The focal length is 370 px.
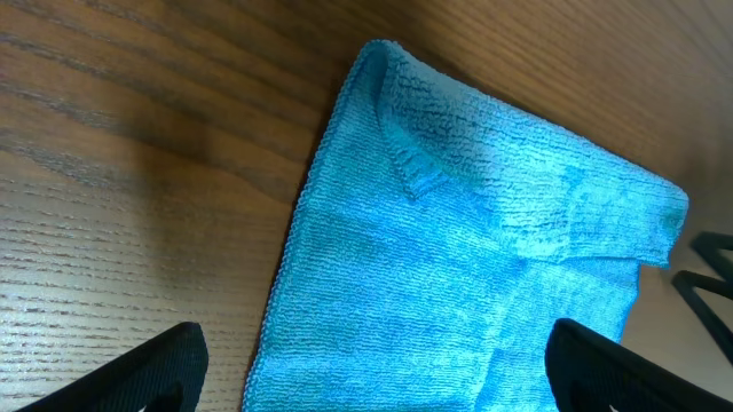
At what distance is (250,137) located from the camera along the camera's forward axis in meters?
0.15

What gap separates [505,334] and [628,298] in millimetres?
136

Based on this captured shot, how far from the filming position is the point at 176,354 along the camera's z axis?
84mm

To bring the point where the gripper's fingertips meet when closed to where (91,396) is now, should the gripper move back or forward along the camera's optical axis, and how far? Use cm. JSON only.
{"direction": "back", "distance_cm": 3.4}

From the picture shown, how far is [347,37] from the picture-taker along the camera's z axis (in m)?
0.17

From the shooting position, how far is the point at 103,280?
13.3cm

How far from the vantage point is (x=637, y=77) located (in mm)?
274

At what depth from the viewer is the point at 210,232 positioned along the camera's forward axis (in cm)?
14.9

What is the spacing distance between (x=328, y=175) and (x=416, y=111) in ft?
0.16

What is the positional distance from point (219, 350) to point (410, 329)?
9.7 centimetres

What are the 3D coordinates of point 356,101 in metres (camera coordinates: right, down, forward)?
(-0.006, -0.047, 0.166)

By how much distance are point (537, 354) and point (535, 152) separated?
0.15 meters

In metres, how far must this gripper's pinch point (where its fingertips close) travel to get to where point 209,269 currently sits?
0.09

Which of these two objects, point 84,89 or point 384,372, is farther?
point 384,372

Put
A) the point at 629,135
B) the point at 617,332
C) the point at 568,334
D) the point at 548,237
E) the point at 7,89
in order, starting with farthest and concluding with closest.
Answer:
the point at 617,332 → the point at 629,135 → the point at 548,237 → the point at 7,89 → the point at 568,334

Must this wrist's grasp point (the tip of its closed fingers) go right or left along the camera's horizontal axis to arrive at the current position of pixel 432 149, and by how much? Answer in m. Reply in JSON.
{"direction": "right", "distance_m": 0.031}

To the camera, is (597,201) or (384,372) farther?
(597,201)

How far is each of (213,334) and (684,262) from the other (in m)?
0.42

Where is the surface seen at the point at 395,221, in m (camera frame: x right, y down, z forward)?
(0.013, 0.007, 0.185)

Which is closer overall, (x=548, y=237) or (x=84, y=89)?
(x=84, y=89)

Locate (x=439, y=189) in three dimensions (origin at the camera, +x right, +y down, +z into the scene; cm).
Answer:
(3.6, -0.9, 19.1)

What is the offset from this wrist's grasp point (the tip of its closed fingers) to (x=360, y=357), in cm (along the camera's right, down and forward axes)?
(-0.4, 4.2, 9.2)

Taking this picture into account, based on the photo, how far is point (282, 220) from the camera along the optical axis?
16.2 cm

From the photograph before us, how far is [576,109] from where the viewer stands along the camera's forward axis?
246 millimetres

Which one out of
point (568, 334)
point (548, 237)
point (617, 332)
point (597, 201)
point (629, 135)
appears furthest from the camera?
point (617, 332)

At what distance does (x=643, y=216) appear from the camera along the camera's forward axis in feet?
0.94

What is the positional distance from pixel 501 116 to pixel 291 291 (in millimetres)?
131
